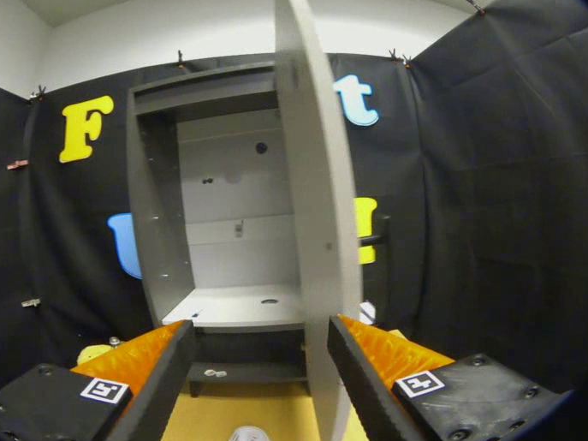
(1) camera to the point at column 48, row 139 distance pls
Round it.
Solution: 83cm
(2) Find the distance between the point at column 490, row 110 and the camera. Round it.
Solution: 74cm
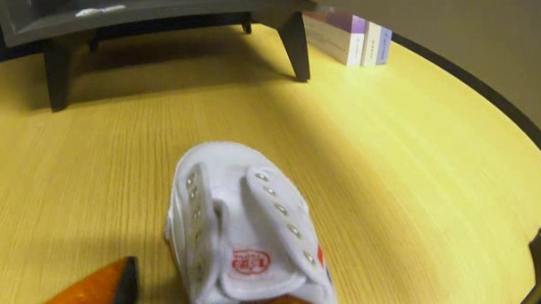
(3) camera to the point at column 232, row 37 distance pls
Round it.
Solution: 55cm
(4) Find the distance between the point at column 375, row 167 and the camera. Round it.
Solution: 26cm
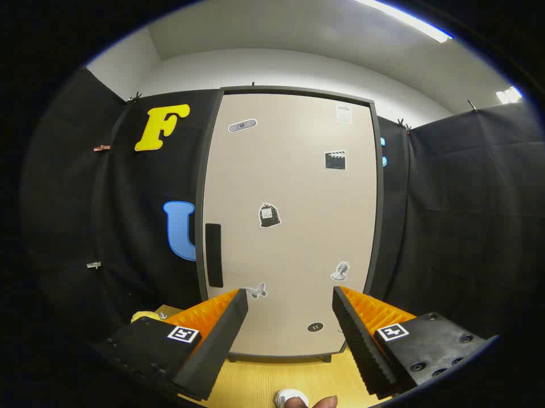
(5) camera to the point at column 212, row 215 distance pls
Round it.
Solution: 34cm
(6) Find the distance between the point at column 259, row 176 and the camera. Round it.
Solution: 34cm
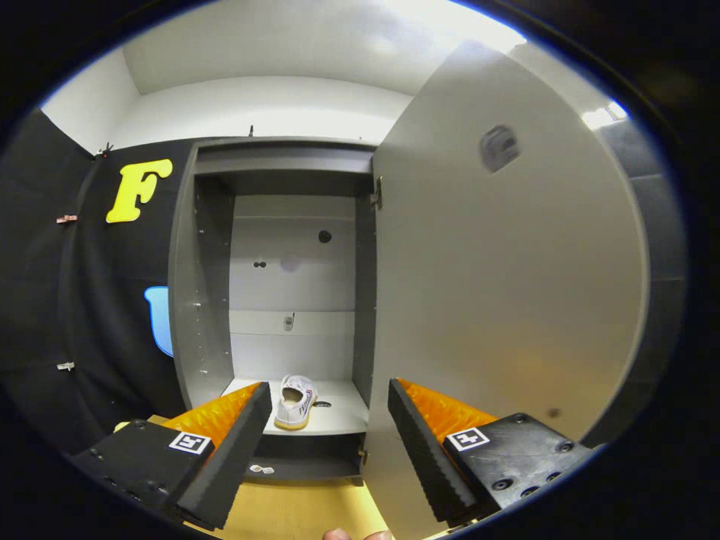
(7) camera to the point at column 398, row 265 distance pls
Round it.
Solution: 34cm
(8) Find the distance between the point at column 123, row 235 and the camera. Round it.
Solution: 58cm
